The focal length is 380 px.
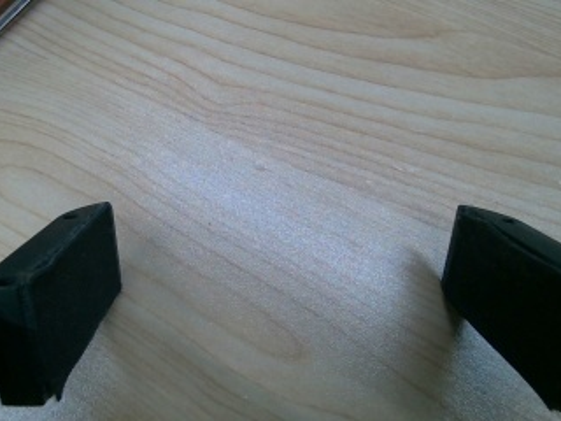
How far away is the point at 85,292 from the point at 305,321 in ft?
0.171

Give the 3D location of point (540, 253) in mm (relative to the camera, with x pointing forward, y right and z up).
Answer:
(69, 44, -7)

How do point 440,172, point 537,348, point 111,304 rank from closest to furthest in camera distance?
point 537,348, point 111,304, point 440,172

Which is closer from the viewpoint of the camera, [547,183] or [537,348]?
[537,348]

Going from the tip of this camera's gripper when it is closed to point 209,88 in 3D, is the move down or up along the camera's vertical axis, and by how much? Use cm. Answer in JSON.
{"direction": "up", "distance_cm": 4.8}

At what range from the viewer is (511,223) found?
0.080 metres

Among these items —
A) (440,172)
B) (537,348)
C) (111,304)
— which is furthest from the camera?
(440,172)

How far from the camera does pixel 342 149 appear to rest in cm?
12.0

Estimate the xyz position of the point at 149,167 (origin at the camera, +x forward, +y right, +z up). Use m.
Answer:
(0.112, -0.039, 0.013)

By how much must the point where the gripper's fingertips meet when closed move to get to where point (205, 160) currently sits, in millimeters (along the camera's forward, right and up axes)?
(2, -22, 22)

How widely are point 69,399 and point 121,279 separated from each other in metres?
0.029

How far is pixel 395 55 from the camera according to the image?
0.460ft

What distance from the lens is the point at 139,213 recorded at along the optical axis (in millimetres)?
105

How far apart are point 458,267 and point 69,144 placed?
0.370 feet

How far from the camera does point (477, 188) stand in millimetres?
118

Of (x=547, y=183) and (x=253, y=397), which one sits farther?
(x=547, y=183)

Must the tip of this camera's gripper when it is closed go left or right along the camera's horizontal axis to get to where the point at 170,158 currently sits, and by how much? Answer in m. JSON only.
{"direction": "left", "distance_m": 0.033}

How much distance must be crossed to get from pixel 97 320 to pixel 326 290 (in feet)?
0.182

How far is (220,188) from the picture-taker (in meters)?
0.111

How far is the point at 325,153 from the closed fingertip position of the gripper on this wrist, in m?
0.029

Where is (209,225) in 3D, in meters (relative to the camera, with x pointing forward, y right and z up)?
(0.105, -0.020, -0.004)

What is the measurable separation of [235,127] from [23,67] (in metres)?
0.079

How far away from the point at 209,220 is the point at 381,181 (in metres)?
0.052

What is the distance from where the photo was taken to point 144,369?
88 mm

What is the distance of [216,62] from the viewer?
13.2cm

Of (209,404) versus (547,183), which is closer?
(209,404)

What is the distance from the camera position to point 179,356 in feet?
0.294
